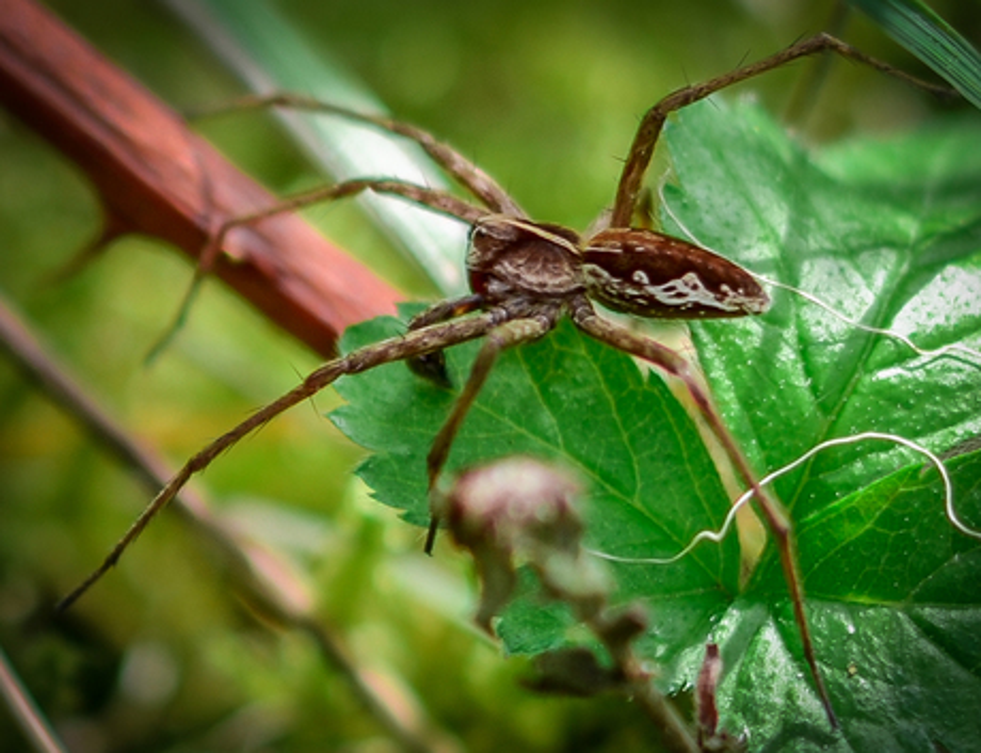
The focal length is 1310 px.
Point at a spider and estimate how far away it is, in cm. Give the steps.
Location: (540, 297)
Edges: (60, 604), (943, 92)
Apparent size = √((943 - 60)² + (604 - 92)²) = 1021 px
True size ≈ 4.1 cm
Depth = focal length × true size / apparent size = 1310 × 4.1 / 1021 = 5.3 cm
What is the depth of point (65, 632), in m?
0.062
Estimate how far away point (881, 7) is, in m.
0.049
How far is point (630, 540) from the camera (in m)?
0.045
